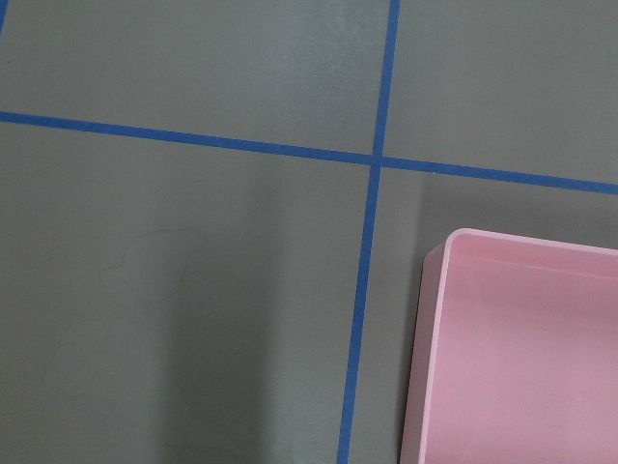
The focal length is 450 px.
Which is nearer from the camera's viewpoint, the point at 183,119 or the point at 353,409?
the point at 353,409

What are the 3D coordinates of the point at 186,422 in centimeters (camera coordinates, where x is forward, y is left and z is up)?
(41.0, 11.3, -17.7)

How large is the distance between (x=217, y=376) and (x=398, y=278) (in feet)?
0.627

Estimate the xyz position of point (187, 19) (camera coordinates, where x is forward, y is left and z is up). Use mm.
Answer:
(453, 124, 214)

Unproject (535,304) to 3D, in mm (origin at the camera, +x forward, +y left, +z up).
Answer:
(413, -208, -68)

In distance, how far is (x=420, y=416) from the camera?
32.2cm

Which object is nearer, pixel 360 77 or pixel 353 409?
pixel 353 409

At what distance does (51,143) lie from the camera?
44.1 cm

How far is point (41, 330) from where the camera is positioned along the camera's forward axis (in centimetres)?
42.2

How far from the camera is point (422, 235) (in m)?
0.425

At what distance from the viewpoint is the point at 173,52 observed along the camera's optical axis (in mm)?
449

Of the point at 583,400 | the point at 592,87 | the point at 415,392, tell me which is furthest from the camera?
the point at 592,87

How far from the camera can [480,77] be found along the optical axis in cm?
44.1

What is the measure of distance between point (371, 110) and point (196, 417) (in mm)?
334

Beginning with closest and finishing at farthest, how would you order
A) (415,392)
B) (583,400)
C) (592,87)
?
(415,392), (583,400), (592,87)

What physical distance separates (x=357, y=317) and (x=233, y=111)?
23.4 centimetres

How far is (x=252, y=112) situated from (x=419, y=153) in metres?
0.169

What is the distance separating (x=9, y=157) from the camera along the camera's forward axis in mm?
441

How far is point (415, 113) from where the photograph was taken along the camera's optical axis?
1.439 ft

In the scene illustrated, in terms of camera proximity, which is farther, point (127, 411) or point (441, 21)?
point (441, 21)

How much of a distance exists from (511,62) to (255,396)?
0.407 m

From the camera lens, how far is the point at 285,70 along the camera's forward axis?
1.462ft

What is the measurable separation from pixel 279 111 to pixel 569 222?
0.298 m
